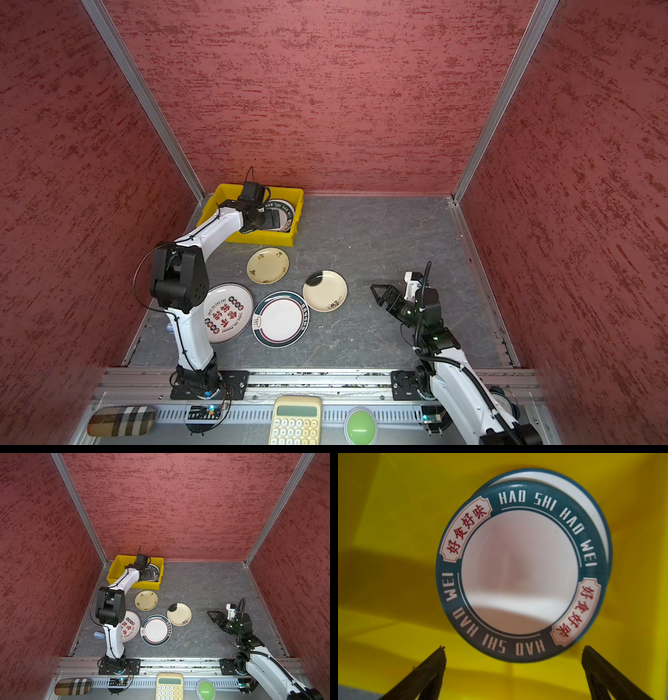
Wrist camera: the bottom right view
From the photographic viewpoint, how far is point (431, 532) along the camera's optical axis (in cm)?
20.6

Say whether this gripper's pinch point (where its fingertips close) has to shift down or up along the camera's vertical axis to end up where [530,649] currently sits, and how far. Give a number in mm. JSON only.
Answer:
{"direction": "down", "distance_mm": 21}

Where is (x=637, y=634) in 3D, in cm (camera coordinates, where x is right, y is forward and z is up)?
(11.2, 10.6, -4.5)

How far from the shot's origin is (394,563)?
8.09 inches

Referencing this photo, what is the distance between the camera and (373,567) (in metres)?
0.207

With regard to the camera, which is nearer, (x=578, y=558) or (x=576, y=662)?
(x=578, y=558)

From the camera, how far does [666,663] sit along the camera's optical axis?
0.091 metres

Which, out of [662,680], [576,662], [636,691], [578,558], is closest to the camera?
[636,691]

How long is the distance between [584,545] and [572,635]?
0.092 meters

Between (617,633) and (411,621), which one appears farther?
(411,621)

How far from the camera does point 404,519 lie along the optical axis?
210 millimetres

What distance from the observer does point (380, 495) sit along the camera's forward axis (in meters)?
0.215

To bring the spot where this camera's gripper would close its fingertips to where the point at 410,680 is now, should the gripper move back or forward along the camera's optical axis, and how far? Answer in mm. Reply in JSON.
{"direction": "back", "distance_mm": 23}

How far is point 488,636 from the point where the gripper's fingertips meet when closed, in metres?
0.060

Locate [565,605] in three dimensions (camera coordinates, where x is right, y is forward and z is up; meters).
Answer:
(0.070, 0.152, -0.030)

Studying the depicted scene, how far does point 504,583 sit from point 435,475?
7.26 inches

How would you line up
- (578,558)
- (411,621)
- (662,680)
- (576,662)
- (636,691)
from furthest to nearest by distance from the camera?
(411,621) > (576,662) > (578,558) > (662,680) > (636,691)

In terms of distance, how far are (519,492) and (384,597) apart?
21.6 cm

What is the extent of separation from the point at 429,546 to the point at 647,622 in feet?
0.827

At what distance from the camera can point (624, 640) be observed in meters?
0.118

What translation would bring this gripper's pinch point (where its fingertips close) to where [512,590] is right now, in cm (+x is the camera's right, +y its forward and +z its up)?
(0.5, 6.6, 3.5)

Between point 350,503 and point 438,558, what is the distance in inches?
6.24

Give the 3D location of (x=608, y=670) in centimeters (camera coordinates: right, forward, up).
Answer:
(5.4, 6.7, -4.5)

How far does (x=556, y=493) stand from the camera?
14.4cm

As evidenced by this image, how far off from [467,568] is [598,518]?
0.499 ft

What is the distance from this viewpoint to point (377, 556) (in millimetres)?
208

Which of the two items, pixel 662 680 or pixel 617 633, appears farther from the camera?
pixel 617 633
